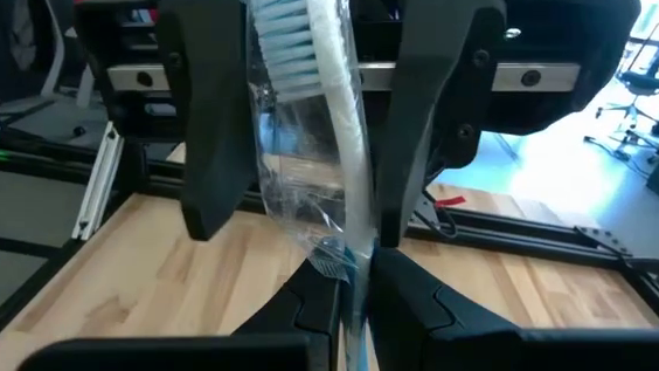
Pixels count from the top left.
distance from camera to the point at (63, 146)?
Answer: ~55.9 cm
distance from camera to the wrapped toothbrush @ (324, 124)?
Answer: ~8.8 cm
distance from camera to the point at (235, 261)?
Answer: ~45.0 cm
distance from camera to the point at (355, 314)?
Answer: ~9.0 cm
